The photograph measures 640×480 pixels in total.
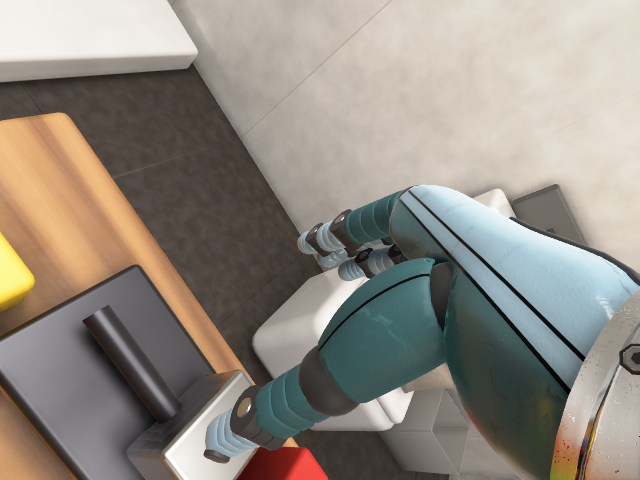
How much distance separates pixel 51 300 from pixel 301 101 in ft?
4.221

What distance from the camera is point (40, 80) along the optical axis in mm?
1105

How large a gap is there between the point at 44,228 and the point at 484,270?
0.342 meters

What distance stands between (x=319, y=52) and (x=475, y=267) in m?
1.401

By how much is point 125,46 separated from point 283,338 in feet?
3.698

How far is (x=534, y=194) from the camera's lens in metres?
1.124

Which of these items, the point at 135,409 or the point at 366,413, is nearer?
the point at 135,409

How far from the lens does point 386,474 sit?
1583 millimetres

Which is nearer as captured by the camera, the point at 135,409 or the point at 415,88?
the point at 135,409

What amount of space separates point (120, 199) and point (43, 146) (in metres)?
0.073

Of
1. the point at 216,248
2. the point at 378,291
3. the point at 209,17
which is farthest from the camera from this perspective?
the point at 209,17

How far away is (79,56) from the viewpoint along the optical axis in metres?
1.103

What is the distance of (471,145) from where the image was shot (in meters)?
1.176

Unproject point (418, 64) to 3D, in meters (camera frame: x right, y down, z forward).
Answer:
(0.319, -0.568, 1.151)

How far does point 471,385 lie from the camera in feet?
0.215

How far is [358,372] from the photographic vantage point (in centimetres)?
8.3

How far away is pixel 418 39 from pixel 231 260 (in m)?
1.001

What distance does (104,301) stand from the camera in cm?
28.3

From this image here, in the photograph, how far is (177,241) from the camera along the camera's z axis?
124.9 cm

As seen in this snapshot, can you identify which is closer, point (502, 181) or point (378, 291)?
point (378, 291)

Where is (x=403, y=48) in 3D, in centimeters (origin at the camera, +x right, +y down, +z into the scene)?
(27.0, -62.0, 115.2)

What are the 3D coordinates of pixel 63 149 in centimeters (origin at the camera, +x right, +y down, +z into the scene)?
(-23.3, -8.2, 32.3)

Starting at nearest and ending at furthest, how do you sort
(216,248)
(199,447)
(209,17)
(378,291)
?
(378,291) < (199,447) < (216,248) < (209,17)
